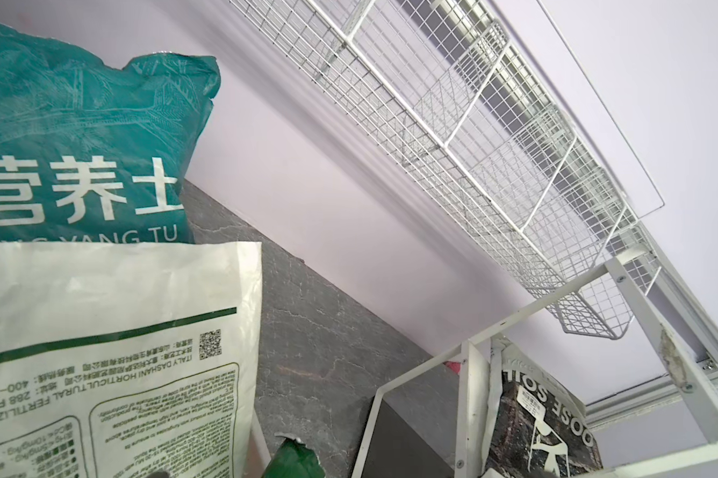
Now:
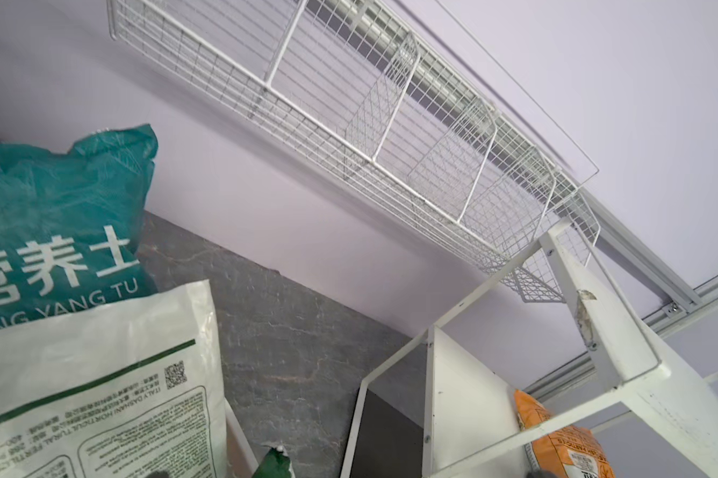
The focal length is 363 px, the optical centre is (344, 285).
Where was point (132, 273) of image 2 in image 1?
[174, 218]
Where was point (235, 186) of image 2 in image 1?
[274, 162]
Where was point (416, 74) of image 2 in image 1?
[496, 67]
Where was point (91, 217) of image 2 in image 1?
[140, 144]
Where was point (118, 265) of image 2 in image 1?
[160, 205]
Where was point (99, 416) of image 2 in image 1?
[120, 376]
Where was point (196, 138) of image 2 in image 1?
[243, 104]
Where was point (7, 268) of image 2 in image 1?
[35, 182]
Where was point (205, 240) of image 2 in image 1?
[233, 215]
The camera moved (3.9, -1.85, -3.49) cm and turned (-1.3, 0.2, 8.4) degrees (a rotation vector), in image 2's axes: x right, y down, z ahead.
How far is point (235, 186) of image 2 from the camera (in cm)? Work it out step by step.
Match in image 1: (274, 162)
Lens distortion: small, but non-square pixels can throw off triangulation
Depth ≈ 53.3 cm
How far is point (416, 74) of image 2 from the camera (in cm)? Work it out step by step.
Match in image 1: (496, 67)
Lens distortion: small, but non-square pixels can throw off triangulation
Depth ≈ 42.0 cm
